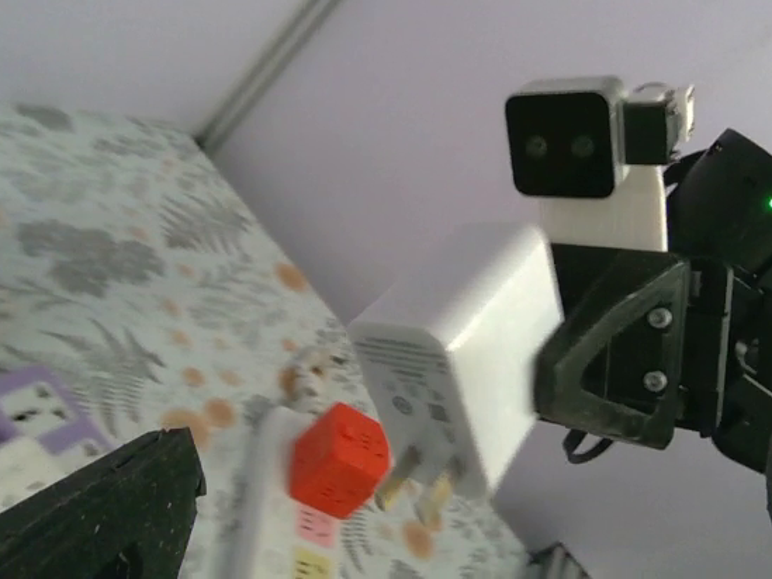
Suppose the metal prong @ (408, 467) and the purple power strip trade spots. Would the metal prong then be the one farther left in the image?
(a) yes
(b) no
a
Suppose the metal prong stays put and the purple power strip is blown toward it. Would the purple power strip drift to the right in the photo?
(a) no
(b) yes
b
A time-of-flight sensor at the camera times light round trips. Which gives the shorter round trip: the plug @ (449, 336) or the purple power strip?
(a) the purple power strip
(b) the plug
b
